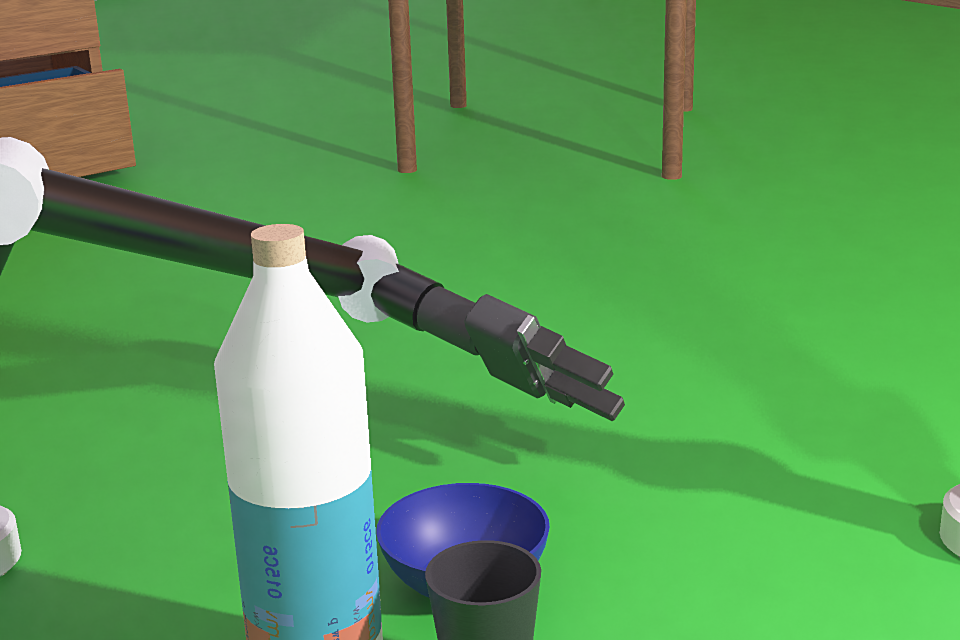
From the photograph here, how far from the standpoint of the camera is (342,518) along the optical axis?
817 mm

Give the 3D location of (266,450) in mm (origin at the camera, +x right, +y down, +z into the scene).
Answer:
(-123, 75, 788)

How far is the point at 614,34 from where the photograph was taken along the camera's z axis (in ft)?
9.330

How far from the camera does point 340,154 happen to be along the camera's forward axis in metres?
2.065

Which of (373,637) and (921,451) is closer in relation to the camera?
(373,637)

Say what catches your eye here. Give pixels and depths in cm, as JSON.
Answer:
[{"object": "bottle", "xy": [297, 455], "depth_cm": 78.9}]

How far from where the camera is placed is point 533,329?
42.10 inches

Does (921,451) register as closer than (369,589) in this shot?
No

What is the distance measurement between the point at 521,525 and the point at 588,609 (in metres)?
0.088

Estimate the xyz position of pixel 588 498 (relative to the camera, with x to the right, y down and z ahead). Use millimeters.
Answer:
(88, 145, 1105)

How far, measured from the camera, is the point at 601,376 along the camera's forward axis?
41.30 inches

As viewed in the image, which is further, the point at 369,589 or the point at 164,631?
the point at 164,631

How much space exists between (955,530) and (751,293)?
1.749 feet

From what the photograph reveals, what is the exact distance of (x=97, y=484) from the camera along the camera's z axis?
1151 mm

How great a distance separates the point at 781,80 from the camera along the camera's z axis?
242.0 cm

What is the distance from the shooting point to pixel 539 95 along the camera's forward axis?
7.782 feet

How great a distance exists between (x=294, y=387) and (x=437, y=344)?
2.064 ft

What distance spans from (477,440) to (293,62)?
164.5cm
